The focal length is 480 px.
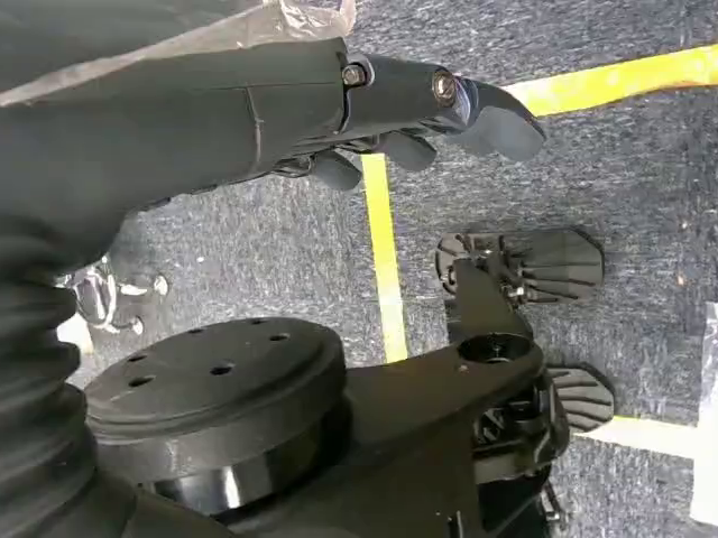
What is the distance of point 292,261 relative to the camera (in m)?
0.95

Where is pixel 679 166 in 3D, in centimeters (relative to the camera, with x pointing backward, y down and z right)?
(-51.8, -11.9, 36.9)

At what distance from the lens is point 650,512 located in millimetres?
638

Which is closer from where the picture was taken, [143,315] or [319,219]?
[319,219]

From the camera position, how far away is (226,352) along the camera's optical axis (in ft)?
0.71

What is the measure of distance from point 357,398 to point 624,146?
0.48 meters

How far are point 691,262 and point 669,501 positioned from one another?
342mm

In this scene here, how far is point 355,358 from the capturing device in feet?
3.00

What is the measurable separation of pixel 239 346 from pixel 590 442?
630 millimetres

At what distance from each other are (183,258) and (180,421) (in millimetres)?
1044

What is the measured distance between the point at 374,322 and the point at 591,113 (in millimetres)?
489

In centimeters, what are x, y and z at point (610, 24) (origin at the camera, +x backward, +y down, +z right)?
(-52.6, -28.4, 29.0)

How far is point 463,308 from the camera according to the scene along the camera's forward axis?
40.6 centimetres

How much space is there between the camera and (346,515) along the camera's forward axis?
0.663 ft

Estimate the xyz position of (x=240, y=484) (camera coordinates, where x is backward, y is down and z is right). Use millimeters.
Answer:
(-185, 81, -44)

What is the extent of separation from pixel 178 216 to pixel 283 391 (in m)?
1.03

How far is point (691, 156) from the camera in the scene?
0.51 meters

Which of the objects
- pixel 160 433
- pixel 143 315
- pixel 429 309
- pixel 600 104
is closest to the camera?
pixel 160 433

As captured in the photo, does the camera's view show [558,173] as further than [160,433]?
Yes

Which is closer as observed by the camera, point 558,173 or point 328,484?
point 328,484

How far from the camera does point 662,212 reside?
0.54m

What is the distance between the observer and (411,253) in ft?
2.56

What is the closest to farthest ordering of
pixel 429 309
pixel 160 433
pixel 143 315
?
pixel 160 433
pixel 429 309
pixel 143 315
